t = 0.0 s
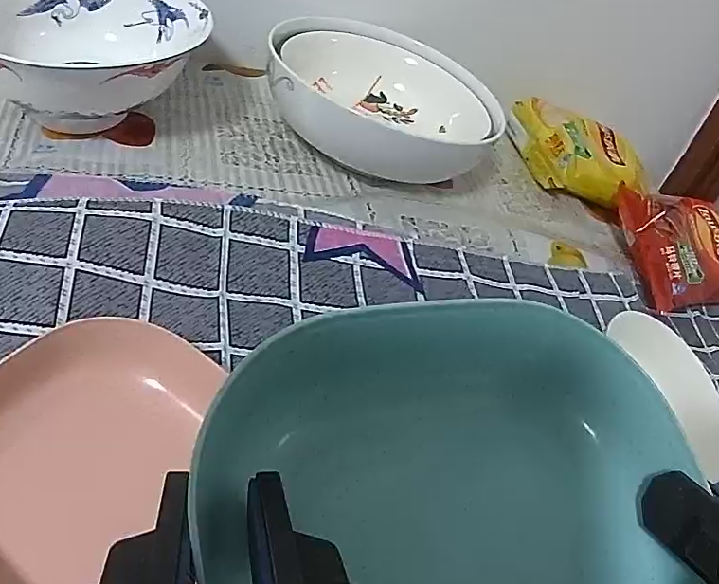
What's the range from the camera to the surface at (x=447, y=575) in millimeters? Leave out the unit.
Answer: 134
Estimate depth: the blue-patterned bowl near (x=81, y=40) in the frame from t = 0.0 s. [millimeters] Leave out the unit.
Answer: 406
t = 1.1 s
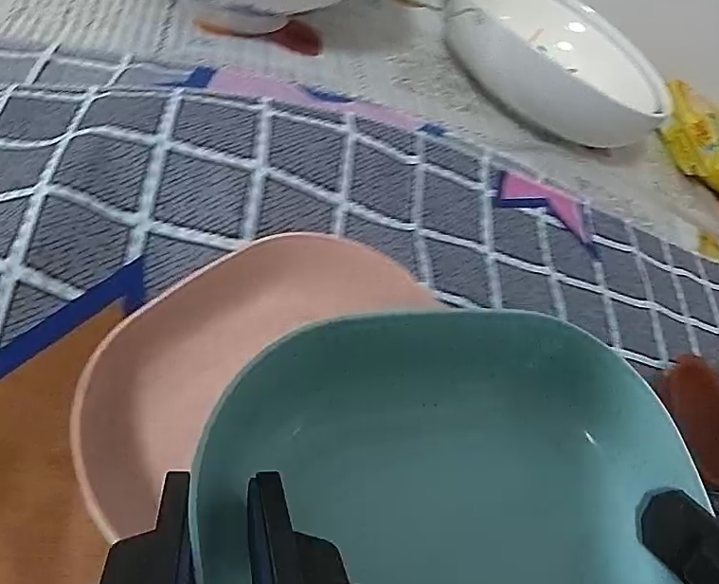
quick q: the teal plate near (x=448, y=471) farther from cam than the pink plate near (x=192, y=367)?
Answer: no
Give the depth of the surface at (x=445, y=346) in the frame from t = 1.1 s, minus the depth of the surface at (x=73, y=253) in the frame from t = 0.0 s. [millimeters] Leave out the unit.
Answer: -120
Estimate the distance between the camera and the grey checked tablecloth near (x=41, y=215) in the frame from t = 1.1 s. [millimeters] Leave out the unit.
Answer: 187
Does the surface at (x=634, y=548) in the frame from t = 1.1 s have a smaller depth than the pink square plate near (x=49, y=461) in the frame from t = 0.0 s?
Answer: yes
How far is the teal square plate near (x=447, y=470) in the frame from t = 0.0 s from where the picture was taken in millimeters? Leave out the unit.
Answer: 149
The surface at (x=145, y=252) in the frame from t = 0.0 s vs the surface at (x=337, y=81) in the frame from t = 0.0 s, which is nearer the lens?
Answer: surface at (x=145, y=252) in the frame from t = 0.0 s
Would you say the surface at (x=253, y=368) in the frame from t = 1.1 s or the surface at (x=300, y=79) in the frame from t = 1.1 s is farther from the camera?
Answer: surface at (x=300, y=79) in the frame from t = 1.1 s
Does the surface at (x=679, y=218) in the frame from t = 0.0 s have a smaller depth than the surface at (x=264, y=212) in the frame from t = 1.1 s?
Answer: no
